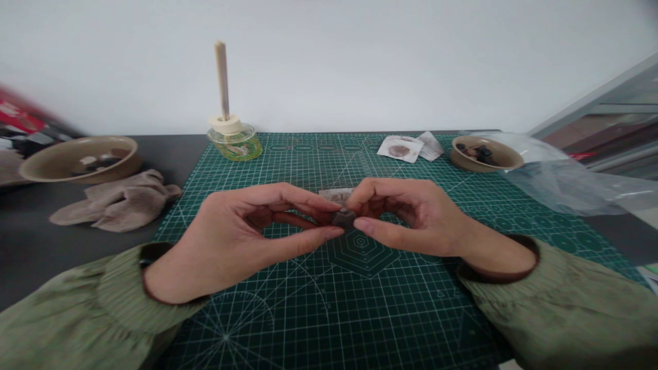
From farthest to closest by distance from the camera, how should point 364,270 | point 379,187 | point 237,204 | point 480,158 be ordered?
1. point 480,158
2. point 364,270
3. point 379,187
4. point 237,204

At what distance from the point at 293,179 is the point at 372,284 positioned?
0.208m

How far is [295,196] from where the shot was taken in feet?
0.406

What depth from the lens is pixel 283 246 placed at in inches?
4.30

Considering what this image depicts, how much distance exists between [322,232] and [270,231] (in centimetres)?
8.4

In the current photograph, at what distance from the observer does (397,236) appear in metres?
0.109

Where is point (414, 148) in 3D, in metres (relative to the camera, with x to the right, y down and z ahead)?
(0.172, -0.096, 0.313)

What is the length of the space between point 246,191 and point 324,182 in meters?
0.157

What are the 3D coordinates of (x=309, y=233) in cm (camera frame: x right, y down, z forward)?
(-1.2, 4.7, 11.7)

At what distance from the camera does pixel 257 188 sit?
0.395ft

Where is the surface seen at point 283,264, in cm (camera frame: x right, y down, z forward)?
(-4.9, 11.7, 18.0)

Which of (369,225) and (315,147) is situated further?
(315,147)

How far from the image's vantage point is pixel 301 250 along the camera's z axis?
0.112m

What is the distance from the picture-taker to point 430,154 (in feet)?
1.031

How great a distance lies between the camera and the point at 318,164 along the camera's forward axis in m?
0.289

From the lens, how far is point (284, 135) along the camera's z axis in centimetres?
34.0

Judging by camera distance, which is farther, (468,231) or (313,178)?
(313,178)

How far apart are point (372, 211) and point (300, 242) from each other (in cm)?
8.9

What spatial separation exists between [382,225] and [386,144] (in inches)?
10.32

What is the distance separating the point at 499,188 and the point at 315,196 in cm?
34.1

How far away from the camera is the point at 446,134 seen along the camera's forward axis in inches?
15.19

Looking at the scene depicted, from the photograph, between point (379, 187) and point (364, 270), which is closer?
point (379, 187)

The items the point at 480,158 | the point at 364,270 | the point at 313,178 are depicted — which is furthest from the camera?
the point at 480,158
